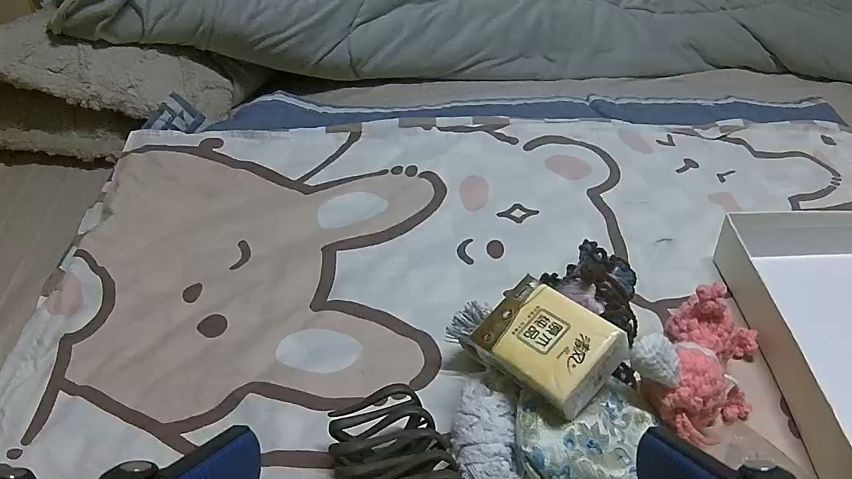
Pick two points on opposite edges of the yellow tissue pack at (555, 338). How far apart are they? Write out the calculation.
True size ≈ 5.4 cm
Edge pixels: (521, 382), (581, 306)
Size in pixels = √((581 - 521)² + (382 - 306)²) = 97 px
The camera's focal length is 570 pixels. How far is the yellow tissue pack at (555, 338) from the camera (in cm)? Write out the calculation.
Depth = focal length · true size / size in pixels = 570 · 5.4 / 97 = 31.7 cm
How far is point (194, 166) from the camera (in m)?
0.539
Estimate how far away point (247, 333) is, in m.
0.415
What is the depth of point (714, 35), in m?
0.769
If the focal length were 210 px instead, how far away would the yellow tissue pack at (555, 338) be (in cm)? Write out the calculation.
Depth = focal length · true size / size in pixels = 210 · 5.4 / 97 = 11.7 cm
